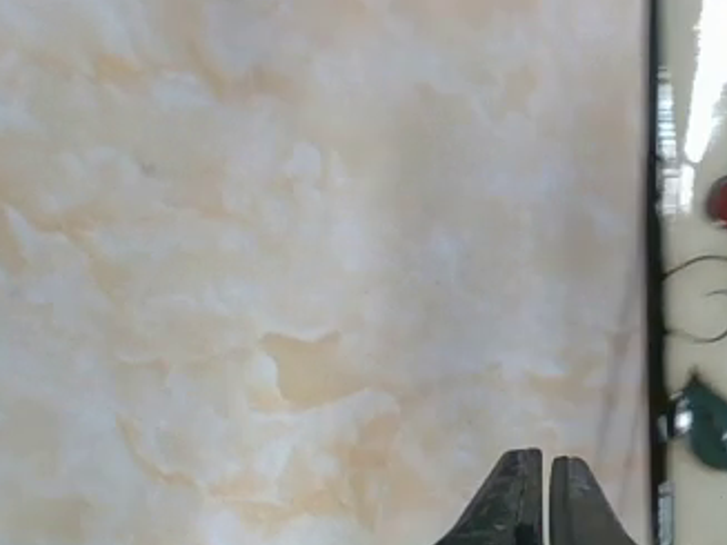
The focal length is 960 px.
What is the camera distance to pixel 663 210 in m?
0.226

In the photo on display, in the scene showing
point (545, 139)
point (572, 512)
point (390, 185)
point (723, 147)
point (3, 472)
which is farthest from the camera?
point (545, 139)

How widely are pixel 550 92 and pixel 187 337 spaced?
0.664 feet

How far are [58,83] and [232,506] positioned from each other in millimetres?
153

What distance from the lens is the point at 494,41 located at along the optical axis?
0.434 metres

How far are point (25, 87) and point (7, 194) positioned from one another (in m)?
0.038

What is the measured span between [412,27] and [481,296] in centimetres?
11.7

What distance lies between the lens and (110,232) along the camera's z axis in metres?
0.345

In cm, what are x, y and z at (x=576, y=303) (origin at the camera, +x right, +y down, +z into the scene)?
(9.5, 1.3, 41.8)

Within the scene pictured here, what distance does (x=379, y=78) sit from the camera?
40.4 cm

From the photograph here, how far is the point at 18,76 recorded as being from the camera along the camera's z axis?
346 mm

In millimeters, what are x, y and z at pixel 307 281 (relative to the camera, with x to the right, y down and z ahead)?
(-19, 4, 369)

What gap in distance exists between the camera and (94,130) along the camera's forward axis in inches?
13.85

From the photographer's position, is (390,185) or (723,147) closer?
(723,147)

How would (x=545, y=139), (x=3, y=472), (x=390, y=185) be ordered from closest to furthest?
(x=3, y=472) → (x=390, y=185) → (x=545, y=139)

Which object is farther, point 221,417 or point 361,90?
point 361,90

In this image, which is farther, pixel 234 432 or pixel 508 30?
pixel 508 30

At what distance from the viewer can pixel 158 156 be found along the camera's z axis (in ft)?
1.176

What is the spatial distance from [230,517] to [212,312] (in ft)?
0.234

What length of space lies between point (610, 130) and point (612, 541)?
378 millimetres

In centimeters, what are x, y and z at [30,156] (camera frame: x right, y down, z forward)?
(-10.6, -3.7, 34.1)

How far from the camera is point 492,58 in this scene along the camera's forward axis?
43.2cm

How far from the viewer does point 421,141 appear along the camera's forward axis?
1.329 ft
